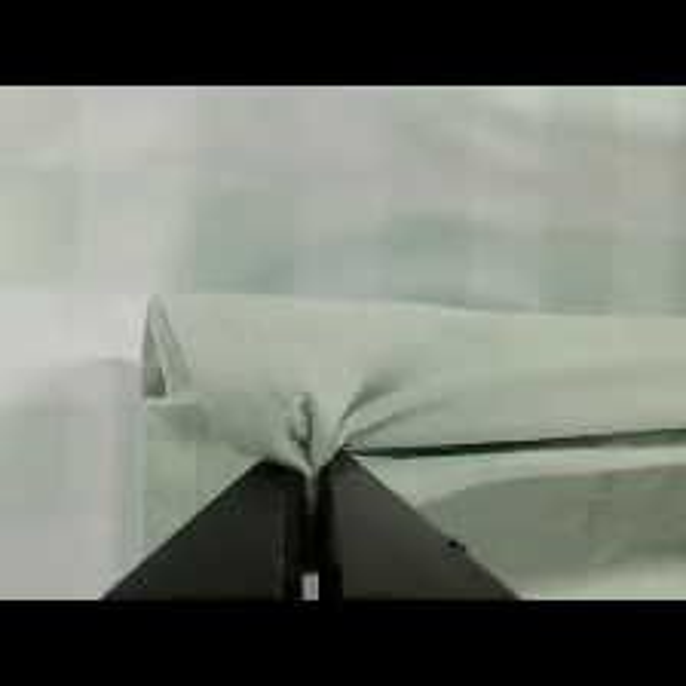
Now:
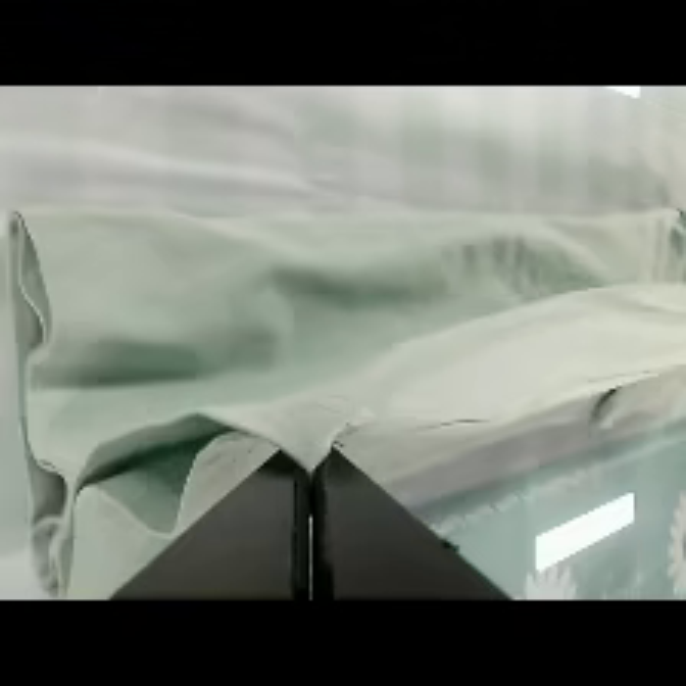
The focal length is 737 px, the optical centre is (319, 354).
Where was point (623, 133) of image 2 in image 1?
out of view
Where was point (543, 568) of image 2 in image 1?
out of view
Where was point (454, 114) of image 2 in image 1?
out of view
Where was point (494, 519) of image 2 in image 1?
out of view
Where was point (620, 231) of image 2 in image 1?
out of view
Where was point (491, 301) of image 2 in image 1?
out of view
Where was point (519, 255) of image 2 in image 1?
out of view
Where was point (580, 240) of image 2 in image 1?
out of view
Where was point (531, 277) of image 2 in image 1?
out of view
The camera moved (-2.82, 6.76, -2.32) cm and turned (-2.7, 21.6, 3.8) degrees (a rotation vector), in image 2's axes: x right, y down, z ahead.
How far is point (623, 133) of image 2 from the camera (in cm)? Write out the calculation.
Match in image 1: out of view, so can't triangulate
Depth ≈ 61.5 cm
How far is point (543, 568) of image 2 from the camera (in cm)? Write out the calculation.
Match in image 1: out of view, so can't triangulate
Depth ≈ 54.6 cm
